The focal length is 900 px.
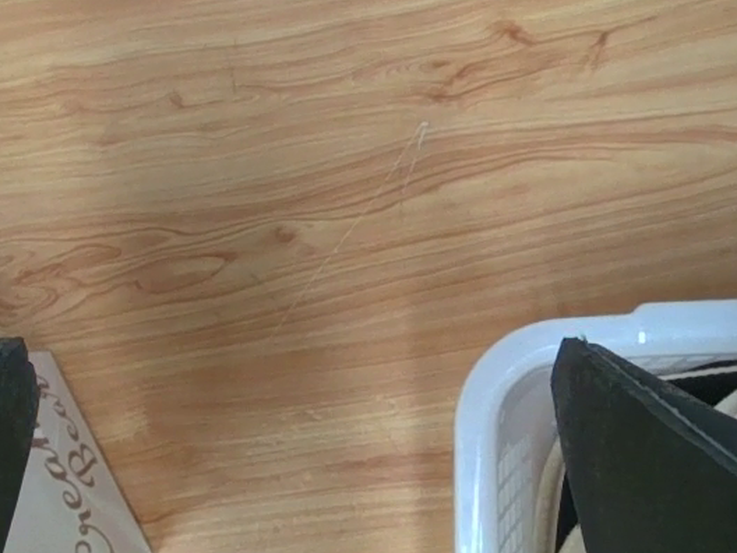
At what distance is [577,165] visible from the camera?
1.367 ft

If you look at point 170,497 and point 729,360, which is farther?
point 170,497

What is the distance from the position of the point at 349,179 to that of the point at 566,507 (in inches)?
6.78

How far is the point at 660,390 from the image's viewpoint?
0.394ft

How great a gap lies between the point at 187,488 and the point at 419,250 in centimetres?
15.6

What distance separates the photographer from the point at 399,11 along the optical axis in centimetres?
42.3

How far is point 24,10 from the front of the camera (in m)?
0.433

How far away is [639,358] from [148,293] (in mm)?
228

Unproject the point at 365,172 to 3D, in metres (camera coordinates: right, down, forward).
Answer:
(-0.003, -0.049, 0.422)

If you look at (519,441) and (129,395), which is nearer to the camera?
(519,441)

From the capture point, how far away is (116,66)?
430 mm

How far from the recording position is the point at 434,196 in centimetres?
42.0

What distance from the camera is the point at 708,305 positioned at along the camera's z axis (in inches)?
12.24

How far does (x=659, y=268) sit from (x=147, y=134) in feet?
0.807

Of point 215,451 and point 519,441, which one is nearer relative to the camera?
point 519,441

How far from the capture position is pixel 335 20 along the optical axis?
1.392 feet

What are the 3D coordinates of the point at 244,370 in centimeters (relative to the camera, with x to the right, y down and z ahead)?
(-5.9, 4.4, 42.3)

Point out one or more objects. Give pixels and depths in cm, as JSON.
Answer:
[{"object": "white basket", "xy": [504, 388], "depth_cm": 31.2}, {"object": "bag", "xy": [74, 492], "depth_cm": 37.9}]
